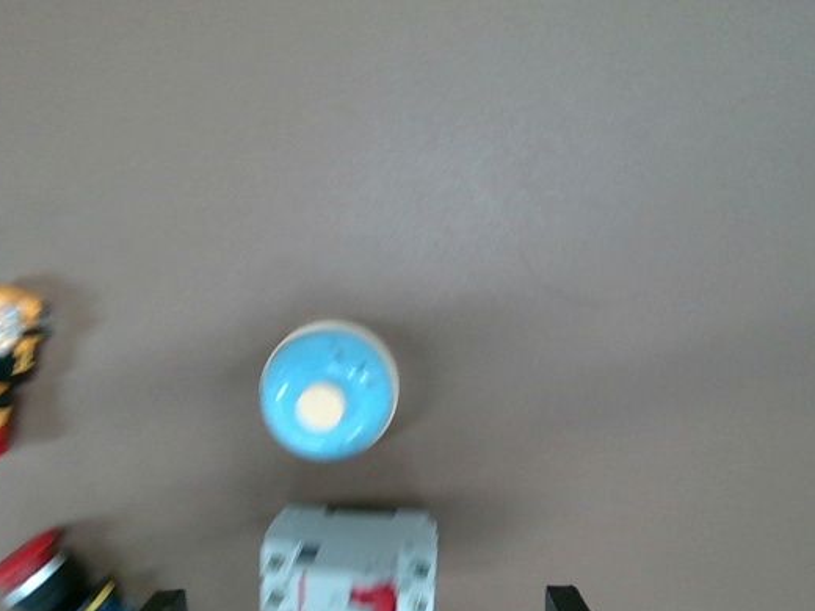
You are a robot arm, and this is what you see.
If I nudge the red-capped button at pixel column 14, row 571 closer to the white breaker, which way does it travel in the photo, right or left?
right
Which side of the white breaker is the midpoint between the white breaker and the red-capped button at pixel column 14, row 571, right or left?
left
